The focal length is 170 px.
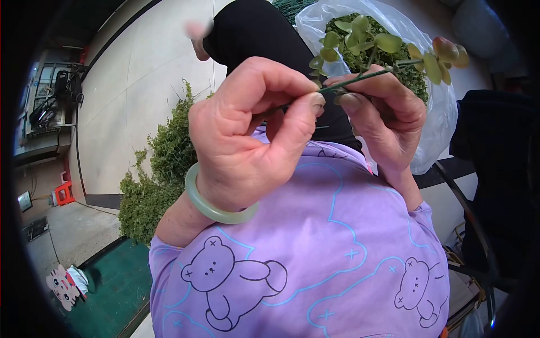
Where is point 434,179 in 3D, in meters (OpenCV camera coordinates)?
(0.906, 0.082, 0.702)

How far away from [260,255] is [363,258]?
0.105 meters

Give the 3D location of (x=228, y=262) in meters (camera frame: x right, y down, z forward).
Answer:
(-0.047, 0.091, 0.138)

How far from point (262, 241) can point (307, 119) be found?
118mm

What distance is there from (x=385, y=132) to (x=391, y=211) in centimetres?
10.1

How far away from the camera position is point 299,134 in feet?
0.325

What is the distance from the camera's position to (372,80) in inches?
3.70

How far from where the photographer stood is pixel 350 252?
148mm

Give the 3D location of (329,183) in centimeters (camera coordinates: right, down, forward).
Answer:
(6.0, 2.1, 20.0)

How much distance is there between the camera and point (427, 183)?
2.303 ft

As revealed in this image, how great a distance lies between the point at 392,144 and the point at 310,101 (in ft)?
0.257

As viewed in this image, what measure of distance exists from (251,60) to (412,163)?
1.375ft

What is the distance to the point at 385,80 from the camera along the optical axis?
0.091m

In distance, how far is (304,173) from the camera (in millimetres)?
215

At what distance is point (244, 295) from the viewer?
0.120m

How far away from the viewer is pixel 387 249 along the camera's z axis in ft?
0.471

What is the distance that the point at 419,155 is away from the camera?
0.321m
